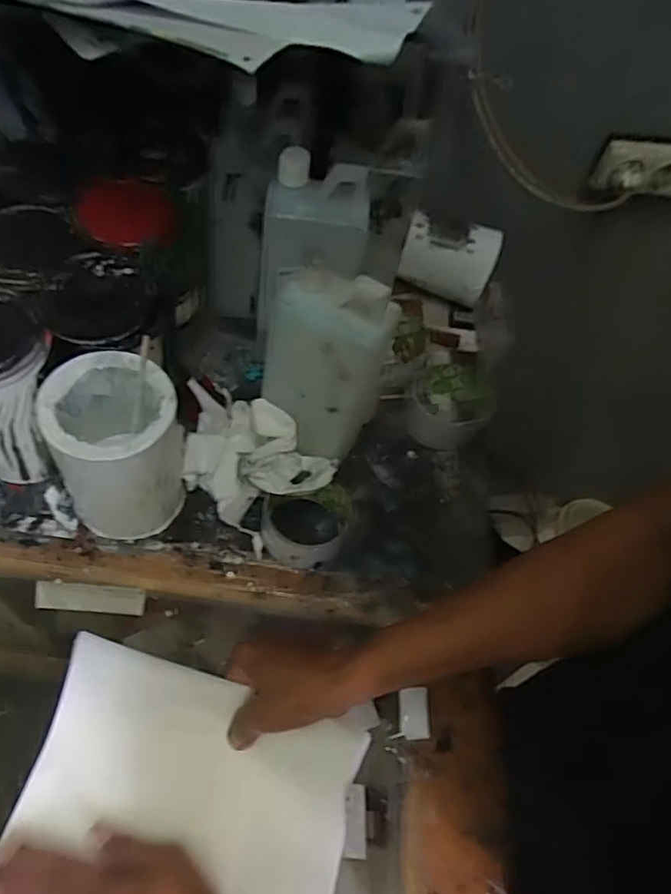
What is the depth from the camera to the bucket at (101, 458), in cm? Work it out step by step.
Edges: (112, 350), (113, 541)
Physical size parallel to the image plane ≈ 17.6 cm
Size in the image = √((113 - 112)² + (541 - 350)²) = 191 px
Focal length ≈ 610 px
Depth = focal length · physical size / size in the image = 610 · 17.6 / 191 = 56.2 cm
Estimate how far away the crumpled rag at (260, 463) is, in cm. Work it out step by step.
Edges: (183, 465), (337, 465)
Physical size parallel to the image plane ≈ 15.4 cm
Size in the image = 337 - 183 = 154 px
Depth = focal length · physical size / size in the image = 610 · 15.4 / 154 = 61.0 cm
